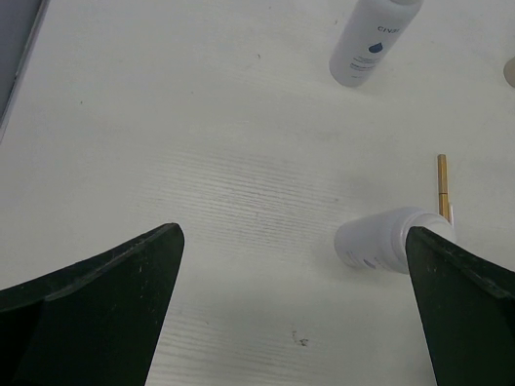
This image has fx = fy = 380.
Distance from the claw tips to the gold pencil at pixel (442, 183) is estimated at 26.7 centimetres.
